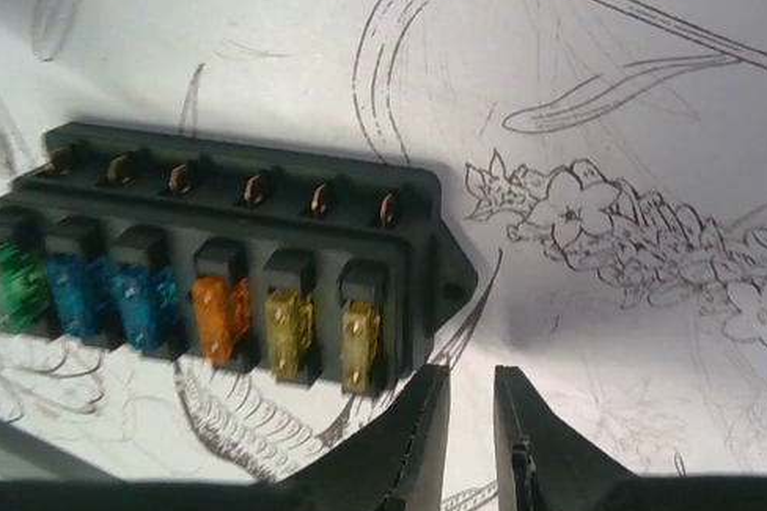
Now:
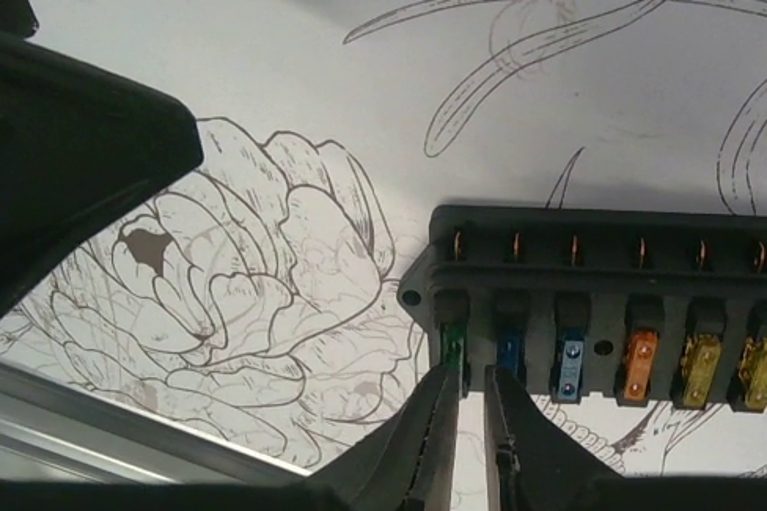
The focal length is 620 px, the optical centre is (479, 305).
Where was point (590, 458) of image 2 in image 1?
on the gripper
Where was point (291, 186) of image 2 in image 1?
out of view
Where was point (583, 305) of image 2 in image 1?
[151, 239]
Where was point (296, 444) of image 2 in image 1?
out of view
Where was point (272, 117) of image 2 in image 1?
out of view
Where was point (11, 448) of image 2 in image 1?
out of view
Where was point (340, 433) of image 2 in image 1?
[36, 385]
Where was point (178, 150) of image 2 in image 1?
moved
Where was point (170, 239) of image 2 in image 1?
out of view
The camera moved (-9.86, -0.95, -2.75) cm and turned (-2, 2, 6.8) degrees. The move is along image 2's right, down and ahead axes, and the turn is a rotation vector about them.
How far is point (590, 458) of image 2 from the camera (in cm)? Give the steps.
In image 1: it moves with the camera, so can't triangulate
Depth by eye: about 9.1 cm
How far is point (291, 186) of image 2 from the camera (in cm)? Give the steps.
In image 1: out of view, so can't triangulate
Depth by eye: about 17.1 cm
